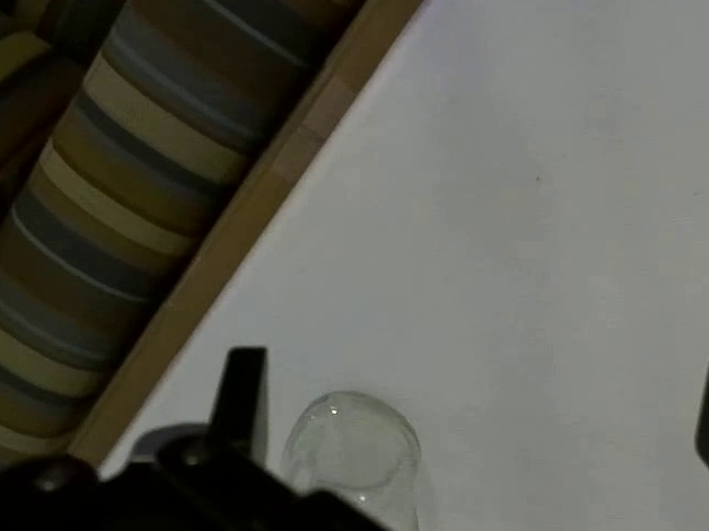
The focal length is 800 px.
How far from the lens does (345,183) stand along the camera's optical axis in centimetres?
47.4

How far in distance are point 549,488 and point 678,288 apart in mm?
160

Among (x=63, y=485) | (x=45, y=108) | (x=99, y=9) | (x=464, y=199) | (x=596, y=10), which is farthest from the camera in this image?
(x=99, y=9)

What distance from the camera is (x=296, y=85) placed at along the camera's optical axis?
0.534 m

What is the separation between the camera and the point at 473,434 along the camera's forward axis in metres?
0.527

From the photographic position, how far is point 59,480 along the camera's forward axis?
0.103 m

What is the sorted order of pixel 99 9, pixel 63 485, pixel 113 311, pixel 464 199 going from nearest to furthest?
pixel 63 485 → pixel 464 199 → pixel 113 311 → pixel 99 9

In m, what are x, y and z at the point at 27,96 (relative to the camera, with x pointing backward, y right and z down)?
(-0.625, -0.253, -0.131)

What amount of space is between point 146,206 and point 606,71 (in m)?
0.301

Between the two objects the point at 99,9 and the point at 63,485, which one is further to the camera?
the point at 99,9

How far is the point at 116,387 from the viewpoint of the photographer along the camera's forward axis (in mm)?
571

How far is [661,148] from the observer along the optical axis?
0.455 meters

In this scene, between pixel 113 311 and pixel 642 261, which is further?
pixel 113 311

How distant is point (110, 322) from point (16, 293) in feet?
0.220

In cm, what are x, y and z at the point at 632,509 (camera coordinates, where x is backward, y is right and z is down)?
(-53.7, 18.6, 16.4)

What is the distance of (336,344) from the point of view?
1.676ft

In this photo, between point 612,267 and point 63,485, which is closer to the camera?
point 63,485

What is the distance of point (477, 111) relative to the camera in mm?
456

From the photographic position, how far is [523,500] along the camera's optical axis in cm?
54.2

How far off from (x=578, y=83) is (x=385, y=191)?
0.122m

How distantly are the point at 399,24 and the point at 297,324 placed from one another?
192mm

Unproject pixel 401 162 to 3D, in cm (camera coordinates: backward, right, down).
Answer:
(-46.8, 2.7, -6.0)

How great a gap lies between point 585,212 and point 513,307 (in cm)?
7.1
